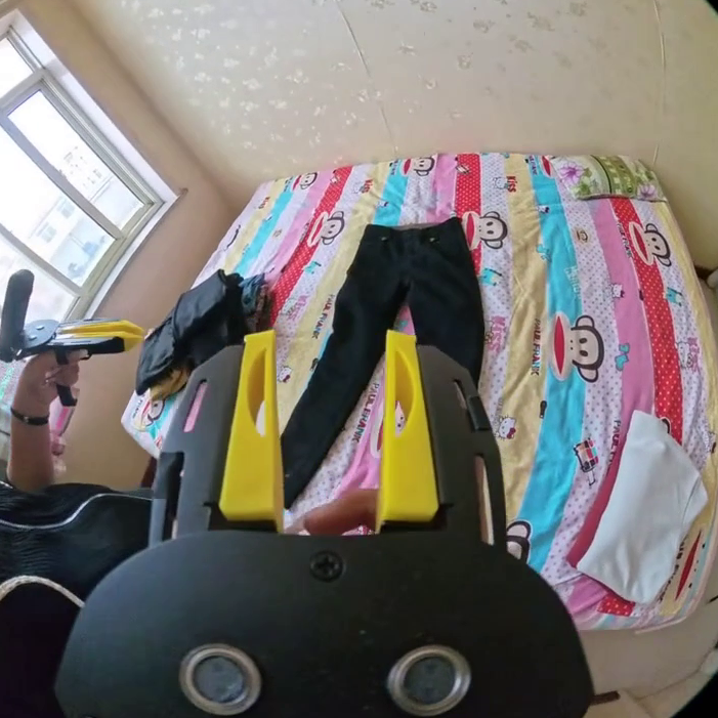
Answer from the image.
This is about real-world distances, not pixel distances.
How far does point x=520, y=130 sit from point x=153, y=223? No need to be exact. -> About 221 cm.
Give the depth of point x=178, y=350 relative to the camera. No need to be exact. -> About 96 cm.
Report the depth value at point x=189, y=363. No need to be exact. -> About 100 cm.
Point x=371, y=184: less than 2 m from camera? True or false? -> True.
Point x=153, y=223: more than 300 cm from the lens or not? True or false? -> False.
